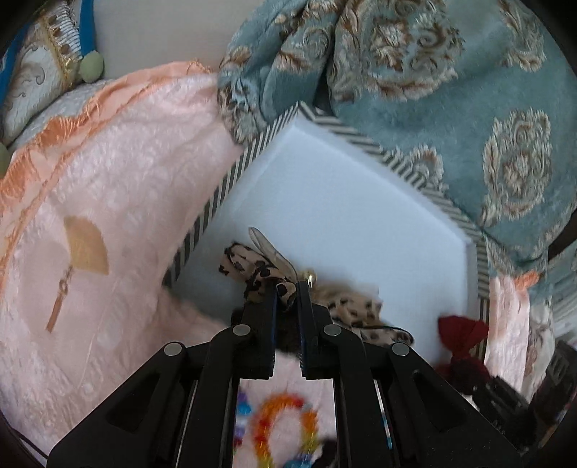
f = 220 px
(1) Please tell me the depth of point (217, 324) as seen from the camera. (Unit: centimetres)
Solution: 13.7 centimeters.
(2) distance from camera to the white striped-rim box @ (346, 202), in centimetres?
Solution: Depth: 21.8 centimeters.
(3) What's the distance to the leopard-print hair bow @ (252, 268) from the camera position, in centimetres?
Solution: 12.3 centimeters from the camera.
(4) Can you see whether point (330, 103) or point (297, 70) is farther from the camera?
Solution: Probably point (330, 103).
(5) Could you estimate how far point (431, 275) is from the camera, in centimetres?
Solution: The depth is 21.8 centimeters.
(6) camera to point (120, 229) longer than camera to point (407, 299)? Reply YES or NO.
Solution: NO
